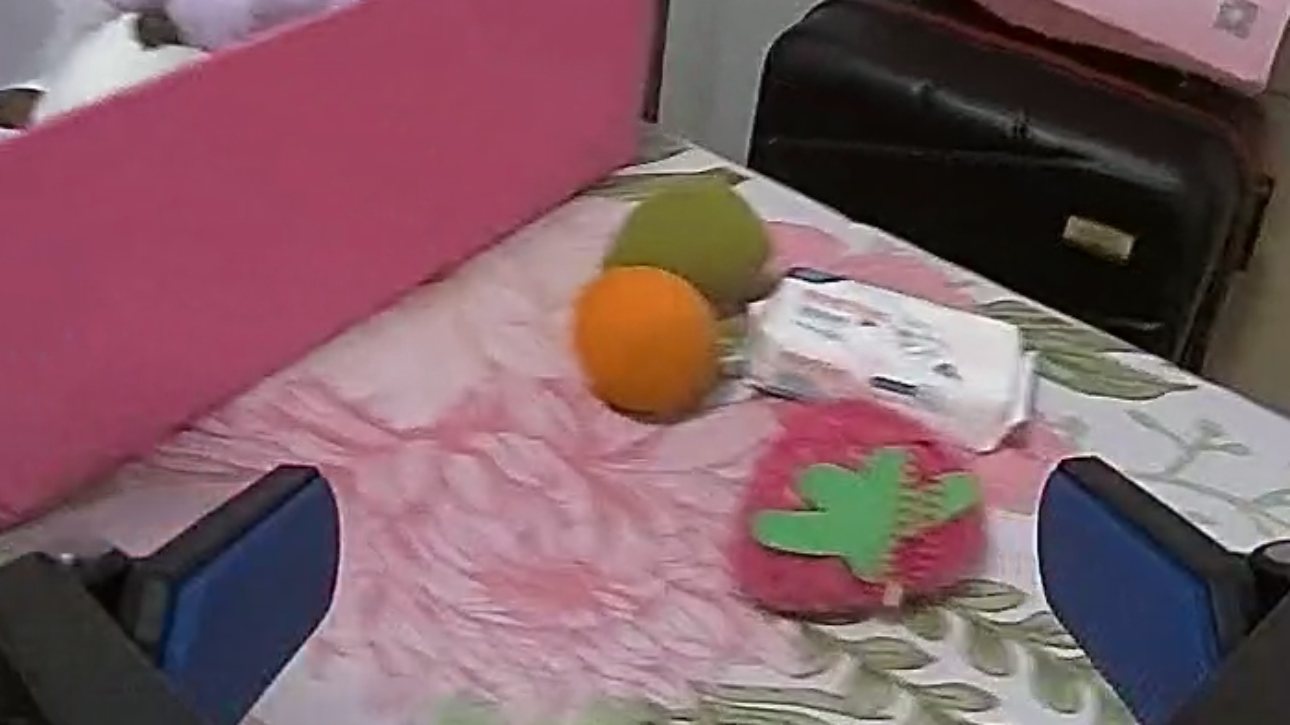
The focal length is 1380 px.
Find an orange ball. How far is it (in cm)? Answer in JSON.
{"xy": [646, 338], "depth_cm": 38.8}
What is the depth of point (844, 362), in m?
0.402
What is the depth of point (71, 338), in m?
0.321
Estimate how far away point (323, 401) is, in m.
0.387
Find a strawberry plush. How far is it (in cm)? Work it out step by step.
Position in the image: (859, 513)
Edges: (842, 620), (889, 407)
Span in pixels = sqrt((889 - 842)**2 + (620 - 407)**2) = 218 px
Real span ~ 5.6 cm
Distance = focal length * real span / span in pixels = 1380 * 5.6 / 218 = 35.4 cm
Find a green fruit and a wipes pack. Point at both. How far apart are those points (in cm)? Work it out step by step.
Green fruit: at (692, 237), depth ~ 43.0 cm
Wipes pack: at (895, 347), depth ~ 40.8 cm
Offset across the image ~ 6.9 cm
Depth offset = 43.0 - 40.8 = 2.2 cm
Straight-line distance = sqrt(offset across the image**2 + depth offset**2) = sqrt(6.9**2 + 2.2**2) = 7.2 cm
